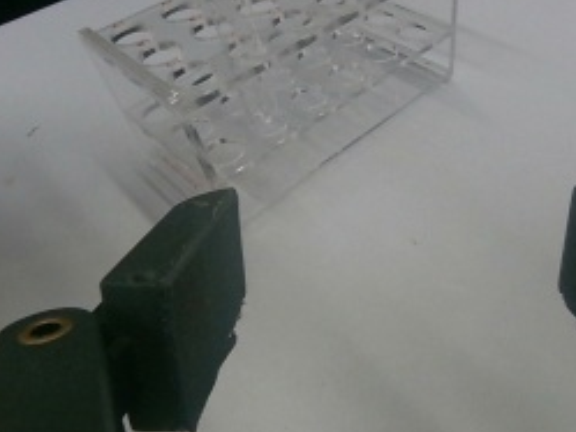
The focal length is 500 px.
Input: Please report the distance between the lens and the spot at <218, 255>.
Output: about 90 millimeters
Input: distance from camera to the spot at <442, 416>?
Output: about 159 millimeters
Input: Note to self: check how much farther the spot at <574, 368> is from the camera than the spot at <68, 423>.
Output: about 101 millimeters
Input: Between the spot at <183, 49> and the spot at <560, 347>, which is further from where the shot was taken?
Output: the spot at <183, 49>
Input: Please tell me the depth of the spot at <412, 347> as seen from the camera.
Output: about 177 millimeters
